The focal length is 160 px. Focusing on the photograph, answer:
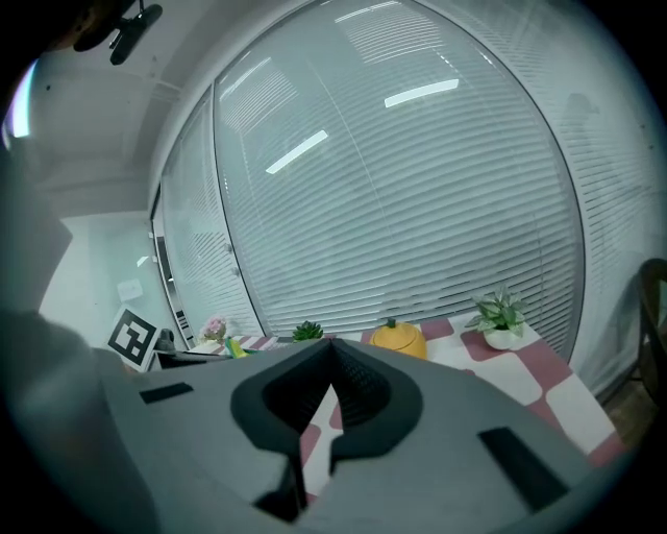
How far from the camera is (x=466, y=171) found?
9.98 inches

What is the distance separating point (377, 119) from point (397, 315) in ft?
1.629

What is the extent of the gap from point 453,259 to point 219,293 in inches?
36.40

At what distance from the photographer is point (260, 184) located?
471mm

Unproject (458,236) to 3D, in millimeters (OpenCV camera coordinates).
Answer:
(269, -60, 292)

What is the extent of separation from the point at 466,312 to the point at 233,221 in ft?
2.609

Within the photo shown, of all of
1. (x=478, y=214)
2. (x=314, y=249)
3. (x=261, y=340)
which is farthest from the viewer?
(x=261, y=340)

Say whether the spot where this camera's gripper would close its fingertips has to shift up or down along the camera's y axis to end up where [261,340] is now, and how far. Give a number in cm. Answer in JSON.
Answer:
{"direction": "down", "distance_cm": 23.4}

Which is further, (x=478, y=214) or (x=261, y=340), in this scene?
(x=261, y=340)

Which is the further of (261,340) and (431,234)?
(261,340)

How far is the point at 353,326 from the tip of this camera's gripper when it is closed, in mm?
347

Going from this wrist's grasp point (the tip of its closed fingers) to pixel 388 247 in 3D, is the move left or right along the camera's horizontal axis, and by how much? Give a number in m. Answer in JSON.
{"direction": "right", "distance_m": 0.132}

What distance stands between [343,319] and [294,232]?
11.48 inches

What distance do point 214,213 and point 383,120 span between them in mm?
734

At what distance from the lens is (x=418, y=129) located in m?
0.272

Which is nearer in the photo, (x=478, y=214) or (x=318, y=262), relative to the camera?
(x=478, y=214)

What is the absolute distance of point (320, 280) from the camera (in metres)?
0.444

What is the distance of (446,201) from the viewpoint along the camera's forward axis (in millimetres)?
288

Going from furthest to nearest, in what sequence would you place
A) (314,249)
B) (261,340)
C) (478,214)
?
(261,340) → (314,249) → (478,214)

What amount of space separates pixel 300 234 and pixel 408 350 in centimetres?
38.2

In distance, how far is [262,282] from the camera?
21.21 inches

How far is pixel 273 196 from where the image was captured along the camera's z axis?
18.00 inches

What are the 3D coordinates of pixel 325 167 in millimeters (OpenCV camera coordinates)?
(-25, -255, 379)

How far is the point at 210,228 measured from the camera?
62.1 cm

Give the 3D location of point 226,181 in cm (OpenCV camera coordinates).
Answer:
(-45.2, -34.0, 53.6)

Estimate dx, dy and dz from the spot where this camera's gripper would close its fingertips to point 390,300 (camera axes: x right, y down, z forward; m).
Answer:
(0.145, 0.041, 0.271)

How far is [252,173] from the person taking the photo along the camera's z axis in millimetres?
476
